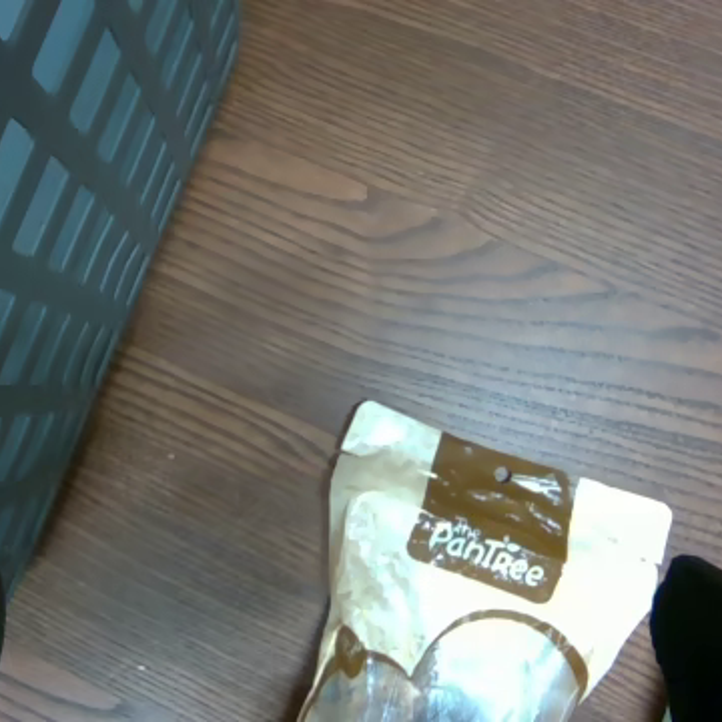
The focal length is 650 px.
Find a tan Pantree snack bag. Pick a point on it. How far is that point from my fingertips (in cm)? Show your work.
Where the fingertips would meet: at (299, 593), depth ~ 9.5 cm
Tan Pantree snack bag: at (492, 572), depth ~ 29.8 cm
Ahead = object depth - fingertip depth = 29.8 - 9.5 = 20.3 cm
Right of the fingertips ~ 8.7 cm
Down from the fingertips ~ 6.3 cm
Total distance = sqrt(ahead**2 + right**2 + down**2) = sqrt(20.3**2 + 8.7**2 + 6.3**2) = 23.0 cm
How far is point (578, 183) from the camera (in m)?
0.327
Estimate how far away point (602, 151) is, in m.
0.328
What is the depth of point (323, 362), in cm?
32.7
